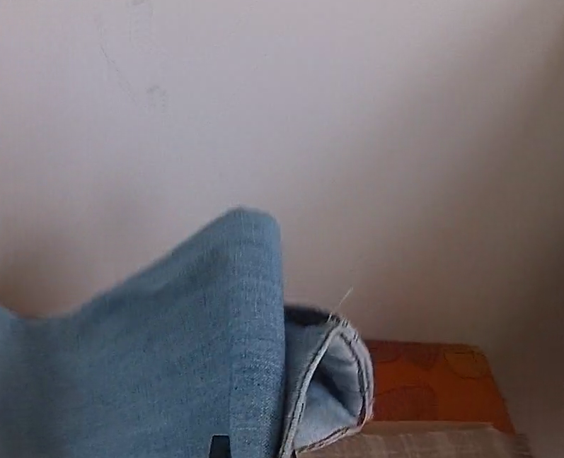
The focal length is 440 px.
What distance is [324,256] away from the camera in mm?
285

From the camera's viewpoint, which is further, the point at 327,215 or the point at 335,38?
the point at 327,215

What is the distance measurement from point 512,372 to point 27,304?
408 mm

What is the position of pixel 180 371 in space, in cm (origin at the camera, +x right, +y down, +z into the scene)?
(-3.7, 5.1, 14.9)

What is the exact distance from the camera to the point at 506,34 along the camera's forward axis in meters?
0.21

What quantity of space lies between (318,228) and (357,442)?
13.4 centimetres

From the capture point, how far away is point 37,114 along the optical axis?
0.716ft

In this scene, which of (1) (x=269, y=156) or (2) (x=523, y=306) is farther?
(2) (x=523, y=306)

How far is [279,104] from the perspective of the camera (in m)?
0.23

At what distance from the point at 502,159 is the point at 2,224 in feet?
1.08

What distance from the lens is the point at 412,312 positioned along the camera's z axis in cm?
31.4

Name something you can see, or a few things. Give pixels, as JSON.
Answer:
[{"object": "pants", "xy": [71, 410]}, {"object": "stitched hem", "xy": [332, 352]}]

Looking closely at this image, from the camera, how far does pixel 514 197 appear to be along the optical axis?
26.7cm

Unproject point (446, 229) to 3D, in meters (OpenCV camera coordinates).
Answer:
(0.109, -0.004, 0.278)

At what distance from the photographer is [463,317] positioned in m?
0.32

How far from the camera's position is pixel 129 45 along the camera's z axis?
0.20 metres

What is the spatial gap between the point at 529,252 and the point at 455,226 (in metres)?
0.07
